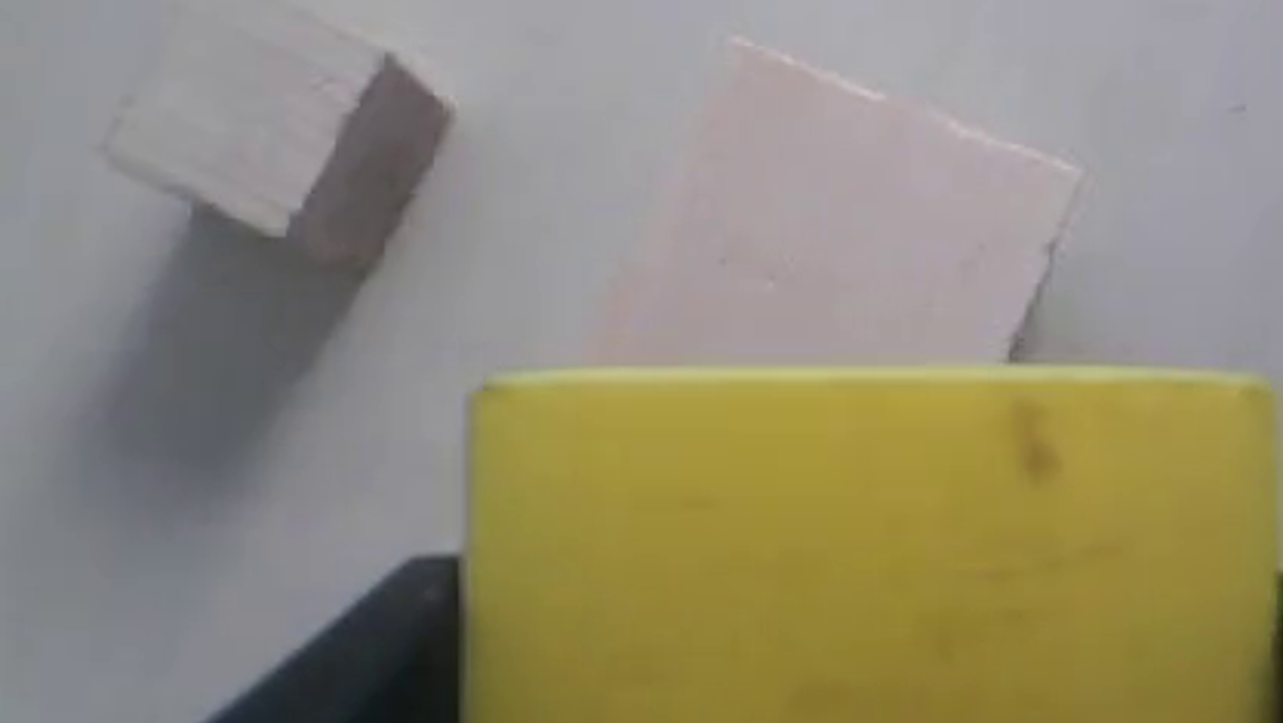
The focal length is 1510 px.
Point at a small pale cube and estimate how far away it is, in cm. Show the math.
Position in the image: (847, 226)
Edge pixels: (669, 201), (1020, 325)
Apparent span = √((1020 − 669)² + (325 − 201)²) = 372 px
Real span ≈ 7.5 cm
Distance = focal length × real span ÷ apparent span = 1510 × 7.5 ÷ 372 = 30.4 cm
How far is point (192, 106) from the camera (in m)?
0.342
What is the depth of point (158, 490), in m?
0.376
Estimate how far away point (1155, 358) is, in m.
0.371
